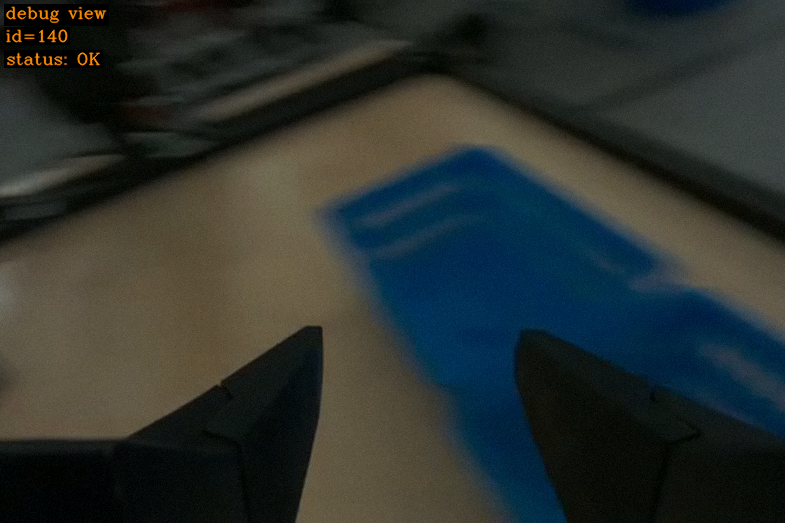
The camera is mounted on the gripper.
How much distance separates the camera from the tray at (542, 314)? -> 258 mm.
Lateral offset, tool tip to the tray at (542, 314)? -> 83 mm right.
